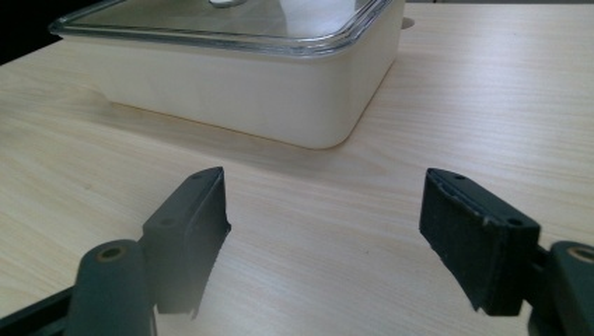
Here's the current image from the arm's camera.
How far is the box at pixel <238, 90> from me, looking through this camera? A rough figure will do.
22 cm.

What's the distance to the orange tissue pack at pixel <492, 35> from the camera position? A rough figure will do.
I can't answer that: there isn't an orange tissue pack in the photo.

